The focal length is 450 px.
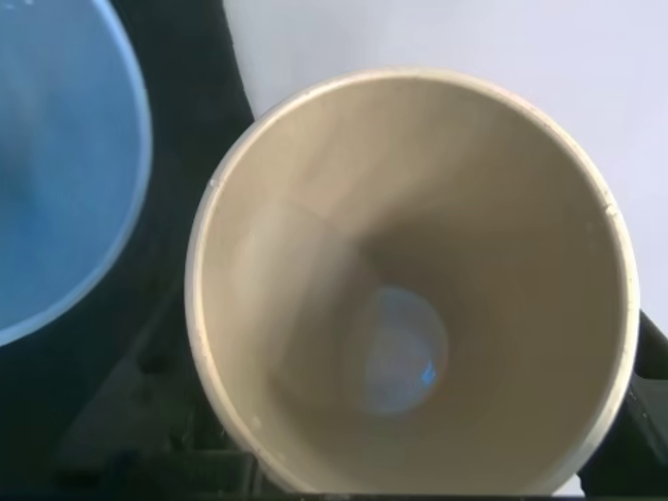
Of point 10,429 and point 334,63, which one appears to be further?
point 334,63

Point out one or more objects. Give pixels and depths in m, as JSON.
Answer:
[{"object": "cream-beige cup", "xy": [411, 279], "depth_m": 0.139}]

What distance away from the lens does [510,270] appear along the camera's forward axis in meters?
0.11

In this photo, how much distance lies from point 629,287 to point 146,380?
8.1 cm

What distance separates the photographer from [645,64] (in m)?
0.24

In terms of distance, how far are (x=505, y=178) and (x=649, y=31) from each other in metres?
0.23

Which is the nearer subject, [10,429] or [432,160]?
[432,160]

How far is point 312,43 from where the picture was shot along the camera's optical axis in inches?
11.10

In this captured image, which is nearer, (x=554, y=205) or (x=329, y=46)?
(x=554, y=205)

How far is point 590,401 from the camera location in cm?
7.1

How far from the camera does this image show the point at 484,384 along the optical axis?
0.362 feet

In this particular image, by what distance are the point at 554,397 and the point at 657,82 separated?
25.1 centimetres

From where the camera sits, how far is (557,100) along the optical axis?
0.857 ft

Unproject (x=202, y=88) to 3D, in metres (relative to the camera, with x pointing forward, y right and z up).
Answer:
(0.258, -0.073, 0.091)

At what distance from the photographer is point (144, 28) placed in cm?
21.9

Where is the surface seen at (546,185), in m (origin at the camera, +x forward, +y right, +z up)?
(0.085, 0.041, 0.012)

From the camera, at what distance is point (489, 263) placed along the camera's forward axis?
11.2cm

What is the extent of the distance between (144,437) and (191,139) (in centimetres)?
21.6
